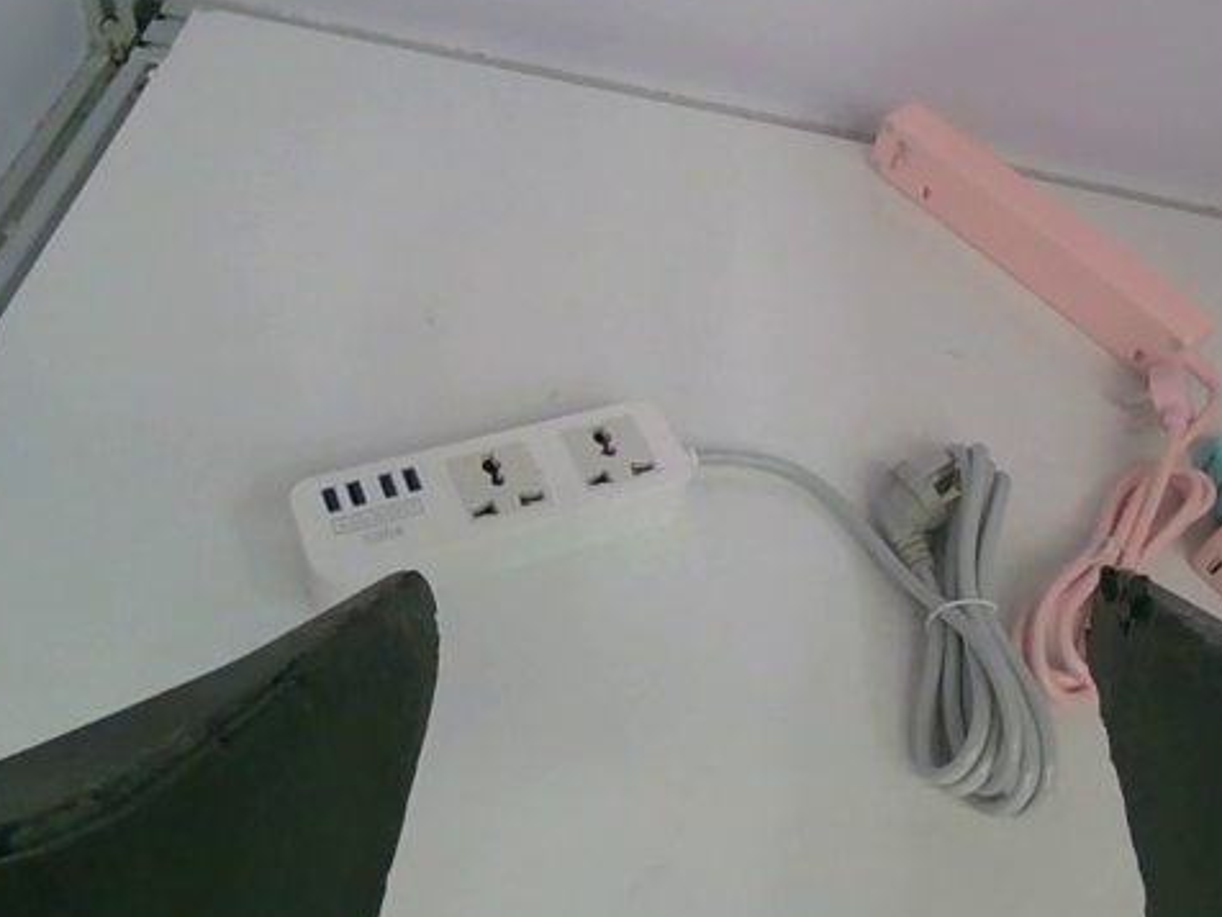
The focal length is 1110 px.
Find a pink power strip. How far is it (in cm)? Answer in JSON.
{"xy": [1133, 314], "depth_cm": 61.0}
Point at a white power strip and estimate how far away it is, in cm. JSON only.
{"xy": [460, 509], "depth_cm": 43.6}
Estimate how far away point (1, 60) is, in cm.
54.9
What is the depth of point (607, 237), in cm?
59.3
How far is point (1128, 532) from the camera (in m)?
0.524
